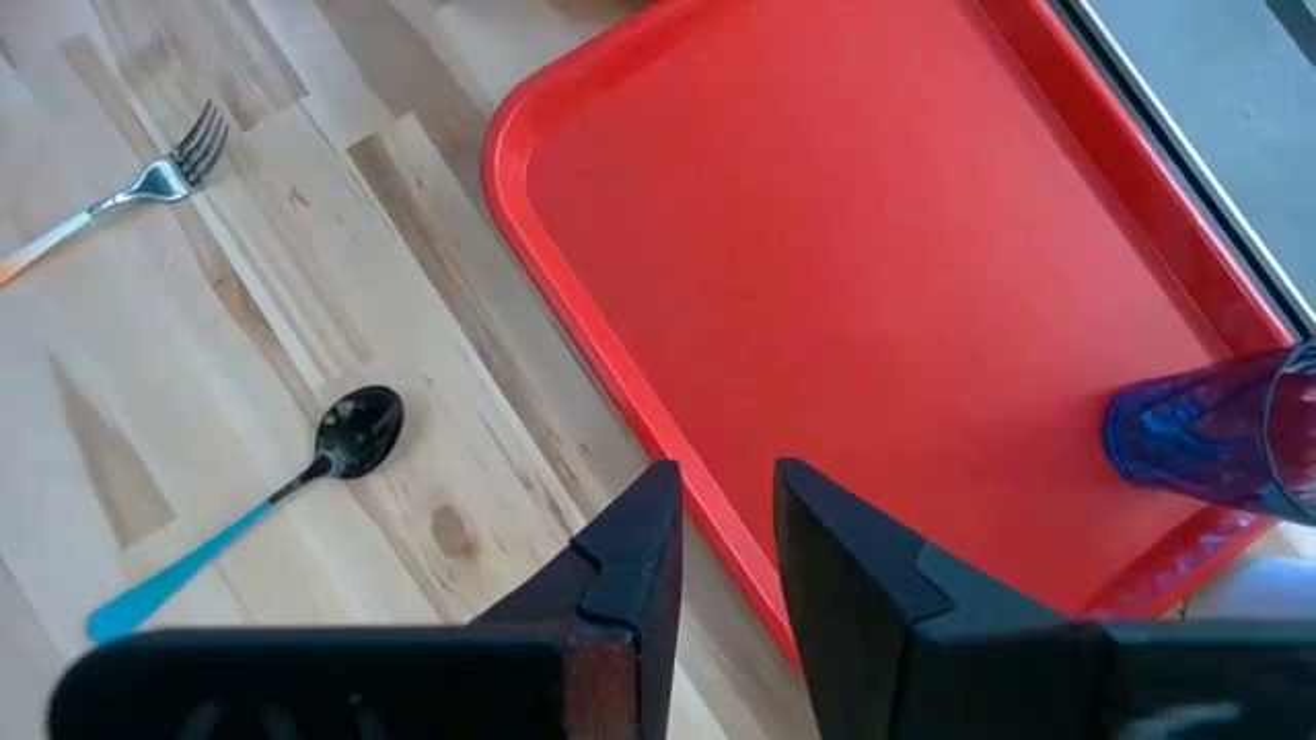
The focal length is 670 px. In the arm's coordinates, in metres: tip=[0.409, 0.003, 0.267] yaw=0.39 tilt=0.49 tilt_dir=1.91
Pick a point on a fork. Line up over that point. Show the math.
Fork: pixel (171, 177)
Where the gripper would land: (674, 468)
Offset right in the picture: about -0.290 m
Offset up in the picture: about 0.162 m
Picture right, in the arm's axes = (cos(yaw), sin(yaw)) = (cos(0.39), sin(0.39)) = (0.925, 0.380)
Picture up, in the arm's axes = (-sin(yaw), cos(yaw)) = (-0.380, 0.925)
Move = offset right * picture right + offset up * picture up = -0.290 * (0.925, 0.380) + 0.162 * (-0.380, 0.925) = (-0.330, 0.040) m
Goal = tip + move = (0.409, 0.003) + (-0.330, 0.040) = (0.079, 0.043) m
Distance to move = sqrt((-0.330)^2 + 0.040^2) = 0.332 m
Lined up already (within 0.02 m)? 0.332 >= 0.02, so no
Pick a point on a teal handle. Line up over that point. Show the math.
Teal handle: pixel (157, 593)
Where the gripper would land: (674, 468)
Offset right in the picture: about -0.278 m
Offset up in the picture: about -0.068 m
Picture right, in the arm's axes = (cos(yaw), sin(yaw)) = (cos(0.39), sin(0.39)) = (0.925, 0.380)
Picture up, in the arm's axes = (-sin(yaw), cos(yaw)) = (-0.380, 0.925)
Move = offset right * picture right + offset up * picture up = -0.278 * (0.925, 0.380) + (-0.068) * (-0.380, 0.925) = (-0.231, -0.169) m
Goal = tip + move = (0.409, 0.003) + (-0.231, -0.169) = (0.178, -0.166) m
Distance to move = sqrt((-0.231)^2 + (-0.169)^2) = 0.286 m
Lined up already (within 0.02 m)? 0.286 >= 0.02, so no
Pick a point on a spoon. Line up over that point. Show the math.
Spoon: pixel (358, 430)
Where the gripper would land: (674, 468)
Offset right in the picture: about -0.169 m
Offset up in the picture: about 0.018 m
Picture right, in the arm's axes = (cos(yaw), sin(yaw)) = (cos(0.39), sin(0.39)) = (0.925, 0.380)
Picture up, in the arm's axes = (-sin(yaw), cos(yaw)) = (-0.380, 0.925)
Move = offset right * picture right + offset up * picture up = -0.169 * (0.925, 0.380) + 0.018 * (-0.380, 0.925) = (-0.163, -0.048) m
Goal = tip + move = (0.409, 0.003) + (-0.163, -0.048) = (0.246, -0.045) m
Distance to move = sqrt((-0.163)^2 + (-0.048)^2) = 0.170 m
Lined up already (within 0.02 m)? 0.170 >= 0.02, so no
